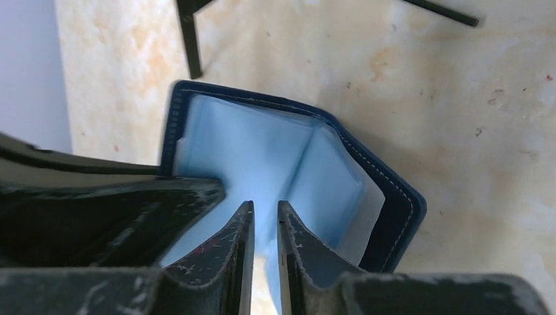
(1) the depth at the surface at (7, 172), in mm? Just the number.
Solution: 106
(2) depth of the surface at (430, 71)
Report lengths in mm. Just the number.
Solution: 131
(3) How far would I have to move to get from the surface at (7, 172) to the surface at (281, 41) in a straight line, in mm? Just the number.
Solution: 141
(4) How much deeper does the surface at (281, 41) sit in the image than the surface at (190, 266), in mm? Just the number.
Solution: 110
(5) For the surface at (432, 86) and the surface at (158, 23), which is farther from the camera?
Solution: surface at (158, 23)
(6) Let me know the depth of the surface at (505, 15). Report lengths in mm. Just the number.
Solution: 112
